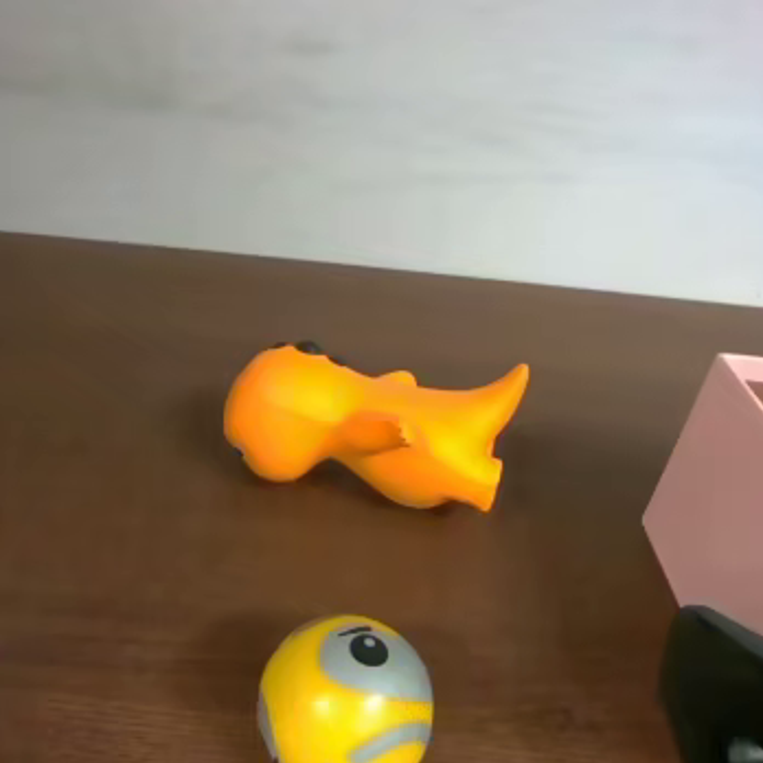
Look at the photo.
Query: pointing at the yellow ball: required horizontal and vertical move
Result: Right by 0.5 cm and down by 10.4 cm
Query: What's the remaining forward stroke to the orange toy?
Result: 21.0 cm
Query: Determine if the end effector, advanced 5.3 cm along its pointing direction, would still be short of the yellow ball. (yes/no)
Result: Yes
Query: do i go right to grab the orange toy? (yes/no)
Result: Yes
